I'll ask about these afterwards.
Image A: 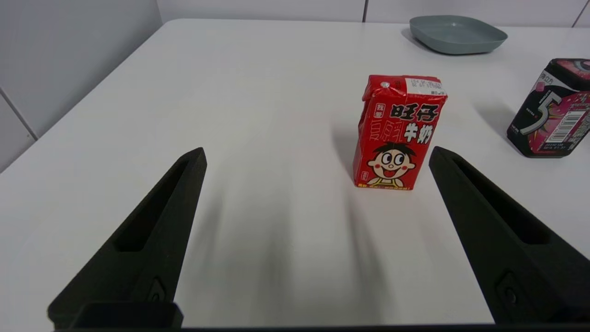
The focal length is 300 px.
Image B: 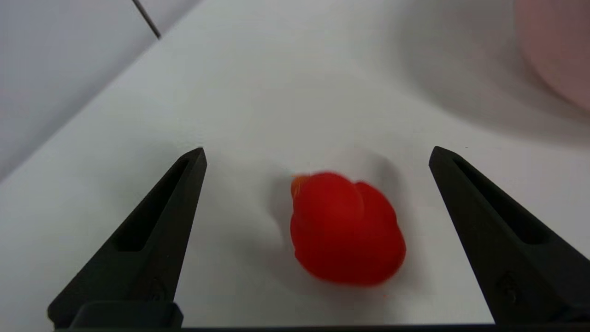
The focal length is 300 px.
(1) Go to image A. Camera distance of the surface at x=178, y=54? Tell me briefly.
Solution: Depth: 442mm.
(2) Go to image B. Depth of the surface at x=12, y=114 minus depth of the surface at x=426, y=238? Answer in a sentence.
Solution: The surface at x=12, y=114 is 35mm farther back.
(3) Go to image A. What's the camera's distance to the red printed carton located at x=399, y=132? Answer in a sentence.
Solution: I'd say 206mm.
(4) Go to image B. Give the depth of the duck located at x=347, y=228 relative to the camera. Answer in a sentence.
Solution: It's about 120mm away.
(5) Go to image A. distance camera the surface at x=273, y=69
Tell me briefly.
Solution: Roughly 407mm.
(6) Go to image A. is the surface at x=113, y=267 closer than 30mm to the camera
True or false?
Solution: False.
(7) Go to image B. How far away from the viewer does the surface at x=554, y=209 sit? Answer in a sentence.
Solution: That's 132mm.
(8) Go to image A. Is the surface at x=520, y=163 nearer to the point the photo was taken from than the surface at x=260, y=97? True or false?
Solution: True.
